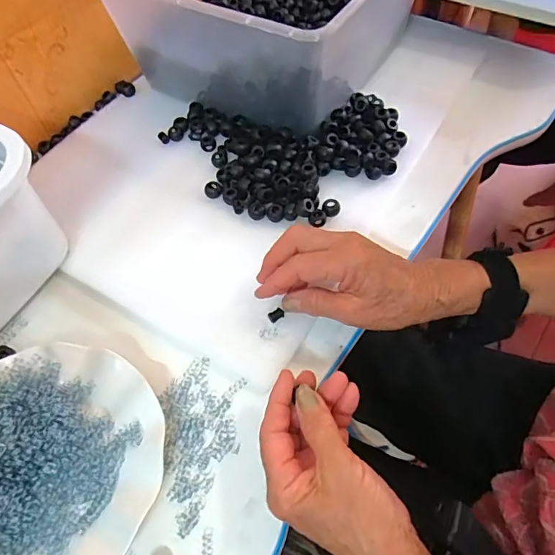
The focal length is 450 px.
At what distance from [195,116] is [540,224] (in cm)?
109.2

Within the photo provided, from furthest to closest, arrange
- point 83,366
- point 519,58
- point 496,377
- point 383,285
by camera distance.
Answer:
point 519,58, point 496,377, point 83,366, point 383,285

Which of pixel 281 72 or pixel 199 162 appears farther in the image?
pixel 199 162

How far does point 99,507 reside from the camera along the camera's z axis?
32.0cm

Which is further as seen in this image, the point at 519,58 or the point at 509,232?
the point at 509,232

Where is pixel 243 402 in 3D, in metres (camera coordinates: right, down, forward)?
(-0.027, 0.101, 0.363)

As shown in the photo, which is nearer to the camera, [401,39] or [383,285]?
[383,285]

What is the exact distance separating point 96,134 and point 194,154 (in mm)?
130

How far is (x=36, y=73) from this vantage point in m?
0.52

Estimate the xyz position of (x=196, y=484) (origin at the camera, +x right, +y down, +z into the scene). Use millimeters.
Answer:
(-60, 154, 331)

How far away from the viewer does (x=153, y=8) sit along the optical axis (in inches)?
17.71

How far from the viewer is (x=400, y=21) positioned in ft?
1.92

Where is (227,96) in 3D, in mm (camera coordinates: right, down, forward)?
(-56, -205, 520)

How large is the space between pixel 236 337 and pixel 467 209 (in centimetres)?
61.7

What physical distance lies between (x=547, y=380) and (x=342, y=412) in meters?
0.28

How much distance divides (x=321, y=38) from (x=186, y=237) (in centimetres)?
22.0

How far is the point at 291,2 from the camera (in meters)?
0.60

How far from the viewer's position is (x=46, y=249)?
42.2 centimetres

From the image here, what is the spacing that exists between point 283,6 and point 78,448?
0.56m

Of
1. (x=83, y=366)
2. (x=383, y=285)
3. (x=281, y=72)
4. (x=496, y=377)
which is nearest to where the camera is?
(x=383, y=285)

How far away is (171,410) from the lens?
0.36 metres

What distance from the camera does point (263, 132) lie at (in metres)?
0.50

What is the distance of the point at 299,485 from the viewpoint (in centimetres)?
28.0
